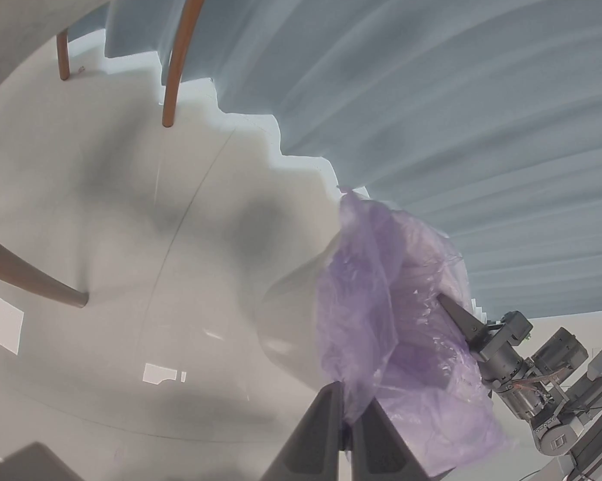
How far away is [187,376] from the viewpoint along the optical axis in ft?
1.272

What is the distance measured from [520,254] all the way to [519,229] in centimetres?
18.2

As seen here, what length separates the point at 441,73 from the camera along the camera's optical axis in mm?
357

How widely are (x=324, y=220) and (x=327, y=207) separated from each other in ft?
0.173

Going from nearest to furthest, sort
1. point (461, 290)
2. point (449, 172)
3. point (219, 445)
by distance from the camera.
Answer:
1. point (461, 290)
2. point (219, 445)
3. point (449, 172)

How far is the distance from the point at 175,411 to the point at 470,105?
2.925 feet

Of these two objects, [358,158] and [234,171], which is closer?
[234,171]

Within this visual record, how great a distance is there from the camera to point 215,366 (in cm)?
42.4

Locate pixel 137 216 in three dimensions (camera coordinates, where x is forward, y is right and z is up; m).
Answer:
(0.421, -0.340, 0.058)

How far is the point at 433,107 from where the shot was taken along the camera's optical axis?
1.423 ft

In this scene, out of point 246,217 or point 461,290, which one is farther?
point 246,217

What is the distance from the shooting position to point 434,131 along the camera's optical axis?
0.450 m

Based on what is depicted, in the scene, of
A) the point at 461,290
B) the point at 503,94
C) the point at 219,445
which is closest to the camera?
the point at 461,290

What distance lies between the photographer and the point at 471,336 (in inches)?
6.81

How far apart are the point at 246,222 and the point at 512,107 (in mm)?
653

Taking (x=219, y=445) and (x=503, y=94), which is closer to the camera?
(x=503, y=94)

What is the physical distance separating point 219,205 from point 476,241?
92.0 cm

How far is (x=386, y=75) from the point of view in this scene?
13.78 inches

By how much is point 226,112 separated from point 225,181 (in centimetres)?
18.9

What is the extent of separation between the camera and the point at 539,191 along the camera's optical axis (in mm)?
440

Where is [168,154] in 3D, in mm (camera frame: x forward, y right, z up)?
(483, -309, 202)

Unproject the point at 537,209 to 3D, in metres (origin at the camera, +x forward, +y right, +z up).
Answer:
(0.464, 0.721, 0.127)

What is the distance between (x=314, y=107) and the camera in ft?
1.643
